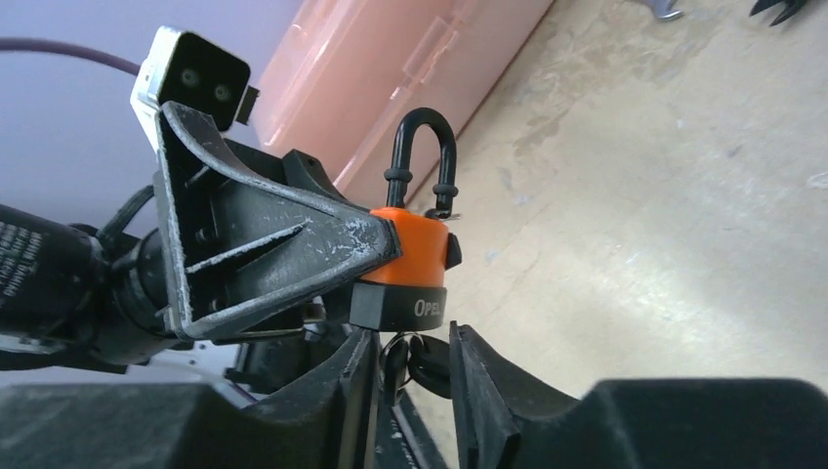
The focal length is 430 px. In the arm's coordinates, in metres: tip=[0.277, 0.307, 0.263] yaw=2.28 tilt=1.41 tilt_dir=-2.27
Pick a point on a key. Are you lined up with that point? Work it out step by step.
Key: pixel (418, 363)
Where the gripper would land if lowered vertically: (416, 315)
Error right in the image ≈ -0.015 m
Error up in the image ≈ -0.011 m
Image right, in the arm's axes = (cos(yaw), sin(yaw)) = (cos(2.28), sin(2.28)) = (-0.651, 0.759)
Image up, in the arm's axes = (-sin(yaw), cos(yaw)) = (-0.759, -0.651)
Move = error right · image right + error up · image up = -0.015 · (-0.651, 0.759) + (-0.011) · (-0.759, -0.651) = (0.018, -0.004) m
Target = tip + move = (0.277, 0.307) + (0.018, -0.004) = (0.295, 0.303) m
Distance to move = √(0.018² + (-0.004)²) = 0.018 m
Lined up (within 0.02 m)? 0.018 < 0.02, so yes
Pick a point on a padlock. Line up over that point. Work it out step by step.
Padlock: pixel (415, 260)
Where the gripper would land if lowered vertically: (416, 315)
Error right in the image ≈ 0.005 m
Error up in the image ≈ 0.018 m
Image right, in the arm's axes = (cos(yaw), sin(yaw)) = (cos(2.28), sin(2.28)) = (-0.651, 0.759)
Image up, in the arm's axes = (-sin(yaw), cos(yaw)) = (-0.759, -0.651)
Move = error right · image right + error up · image up = 0.005 · (-0.651, 0.759) + 0.018 · (-0.759, -0.651) = (-0.017, -0.008) m
Target = tip + move = (0.277, 0.307) + (-0.017, -0.008) = (0.260, 0.299) m
Distance to move = √((-0.017)² + (-0.008)²) = 0.019 m
Lined up before the move (within 0.02 m)? 0.019 < 0.02, so yes
